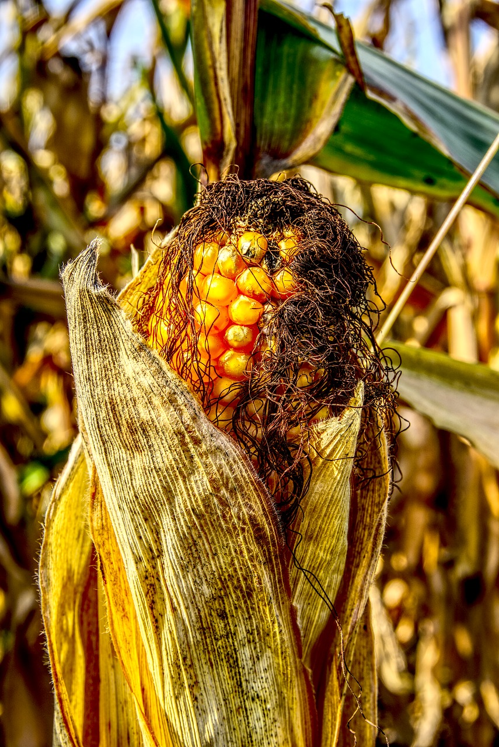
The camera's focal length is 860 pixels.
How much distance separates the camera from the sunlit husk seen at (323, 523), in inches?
about 9.5 in
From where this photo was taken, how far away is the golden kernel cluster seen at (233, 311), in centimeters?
about 24.1 cm
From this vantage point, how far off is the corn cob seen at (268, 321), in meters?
about 0.240 m
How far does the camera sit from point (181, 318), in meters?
about 0.250 m
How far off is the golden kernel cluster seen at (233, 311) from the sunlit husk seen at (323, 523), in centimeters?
about 6.5 cm
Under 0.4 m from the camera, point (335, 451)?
yes
